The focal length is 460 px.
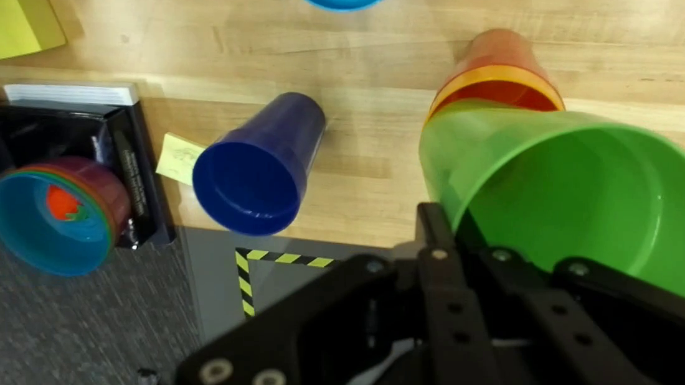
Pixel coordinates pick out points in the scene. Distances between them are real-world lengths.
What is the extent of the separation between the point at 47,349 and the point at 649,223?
3.07 metres

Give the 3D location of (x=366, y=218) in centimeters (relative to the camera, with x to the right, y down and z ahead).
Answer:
(2.9, 3.0, 54.0)

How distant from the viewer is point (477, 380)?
0.242 feet

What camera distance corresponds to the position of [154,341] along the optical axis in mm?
2349

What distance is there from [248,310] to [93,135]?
1727 millimetres

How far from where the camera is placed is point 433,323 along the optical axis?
0.09 meters

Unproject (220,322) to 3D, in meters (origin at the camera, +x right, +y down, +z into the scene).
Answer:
(-0.568, 0.609, 2.177)

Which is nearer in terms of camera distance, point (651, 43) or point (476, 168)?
point (476, 168)

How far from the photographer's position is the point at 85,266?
19.30 inches

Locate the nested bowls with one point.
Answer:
[111,186]

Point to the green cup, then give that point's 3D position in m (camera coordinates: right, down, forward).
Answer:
(594, 193), at (0.116, 0.000, 0.204)

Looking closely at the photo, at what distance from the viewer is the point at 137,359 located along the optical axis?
246.1cm

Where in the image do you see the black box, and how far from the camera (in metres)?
(58, 131), 0.489 metres

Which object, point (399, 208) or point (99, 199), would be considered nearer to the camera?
point (99, 199)

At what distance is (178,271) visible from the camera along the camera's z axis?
80.64 inches

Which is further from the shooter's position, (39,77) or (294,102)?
(39,77)

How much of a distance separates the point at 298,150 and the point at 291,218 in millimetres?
57

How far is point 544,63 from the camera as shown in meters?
0.41

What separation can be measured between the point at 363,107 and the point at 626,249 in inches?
12.71

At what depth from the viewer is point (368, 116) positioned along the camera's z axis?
474 mm
